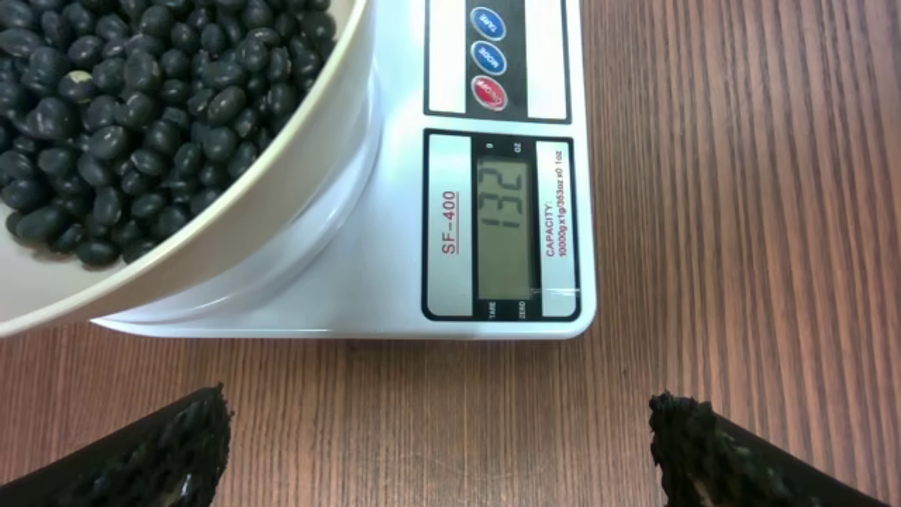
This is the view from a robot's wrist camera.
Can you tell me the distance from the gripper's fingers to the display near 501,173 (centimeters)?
9.5
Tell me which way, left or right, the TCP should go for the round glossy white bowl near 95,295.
left
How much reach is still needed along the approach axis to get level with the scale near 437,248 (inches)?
2.8
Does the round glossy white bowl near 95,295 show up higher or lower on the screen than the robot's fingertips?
higher
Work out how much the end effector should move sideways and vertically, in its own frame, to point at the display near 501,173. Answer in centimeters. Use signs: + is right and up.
[1.9, 2.6]
